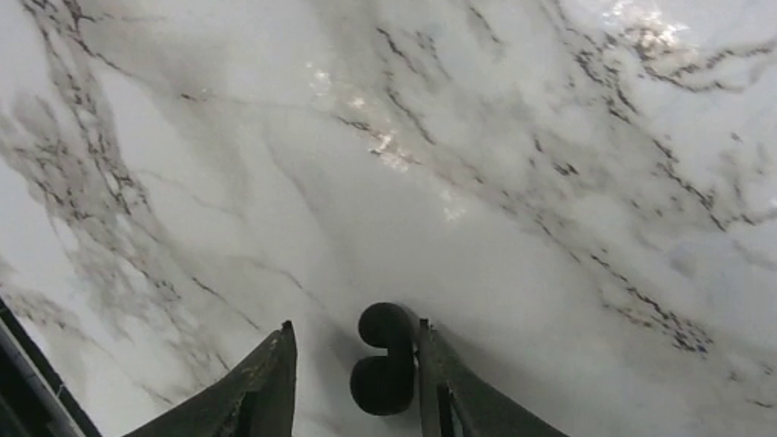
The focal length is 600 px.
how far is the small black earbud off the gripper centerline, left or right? right by 6 millimeters
